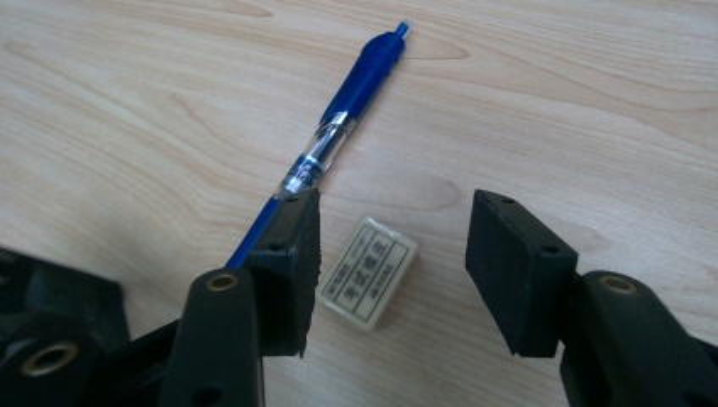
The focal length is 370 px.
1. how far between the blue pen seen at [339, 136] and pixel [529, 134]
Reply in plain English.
approx 73 mm
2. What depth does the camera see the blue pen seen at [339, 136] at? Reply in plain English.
About 146 mm.
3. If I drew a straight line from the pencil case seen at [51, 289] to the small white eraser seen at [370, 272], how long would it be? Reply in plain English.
It's about 86 mm.
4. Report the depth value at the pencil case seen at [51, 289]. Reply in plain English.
About 92 mm.
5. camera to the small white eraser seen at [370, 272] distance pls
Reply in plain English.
Somewhere near 119 mm.
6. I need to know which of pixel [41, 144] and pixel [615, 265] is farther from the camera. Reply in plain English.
Pixel [41, 144] is more distant.
